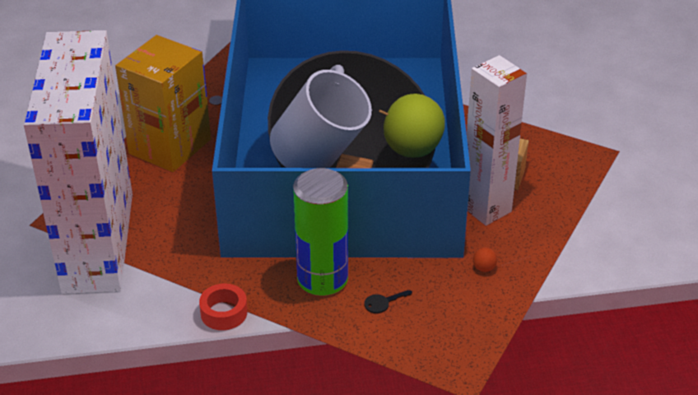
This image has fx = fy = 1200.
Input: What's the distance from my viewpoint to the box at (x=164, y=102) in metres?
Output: 1.33 m
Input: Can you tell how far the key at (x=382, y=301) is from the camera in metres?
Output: 1.23 m
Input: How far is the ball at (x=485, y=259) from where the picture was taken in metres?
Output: 1.25 m
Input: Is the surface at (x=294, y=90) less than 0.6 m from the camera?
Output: Nope
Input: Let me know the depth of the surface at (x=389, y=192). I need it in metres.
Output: 1.23 m
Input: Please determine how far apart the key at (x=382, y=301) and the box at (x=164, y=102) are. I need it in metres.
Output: 0.33 m
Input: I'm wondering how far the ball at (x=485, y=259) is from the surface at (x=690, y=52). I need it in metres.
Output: 0.52 m
